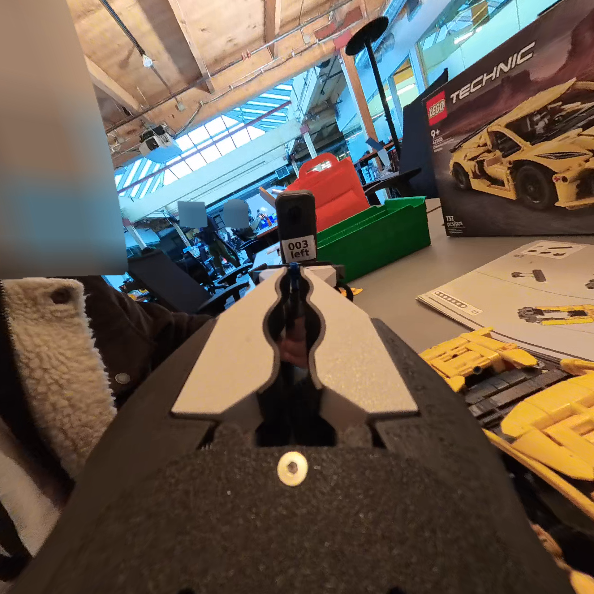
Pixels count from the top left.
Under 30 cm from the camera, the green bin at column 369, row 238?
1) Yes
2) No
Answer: 2)
